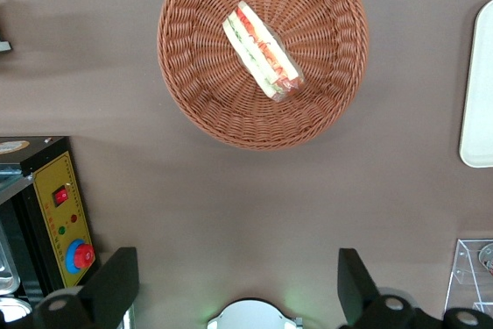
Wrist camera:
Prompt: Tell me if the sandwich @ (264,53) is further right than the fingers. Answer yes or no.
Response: yes

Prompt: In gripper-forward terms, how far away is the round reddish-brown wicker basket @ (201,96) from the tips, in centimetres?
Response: approx. 38 cm

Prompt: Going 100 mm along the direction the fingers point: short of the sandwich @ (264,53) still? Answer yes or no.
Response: yes

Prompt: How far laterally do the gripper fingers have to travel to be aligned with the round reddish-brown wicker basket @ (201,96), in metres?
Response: 0.09 m to the left

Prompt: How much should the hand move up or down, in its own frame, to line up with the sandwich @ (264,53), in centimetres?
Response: 12 cm up

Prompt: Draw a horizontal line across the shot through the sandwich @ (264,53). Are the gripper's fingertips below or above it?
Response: below

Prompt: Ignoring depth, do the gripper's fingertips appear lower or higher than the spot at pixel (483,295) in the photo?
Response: higher

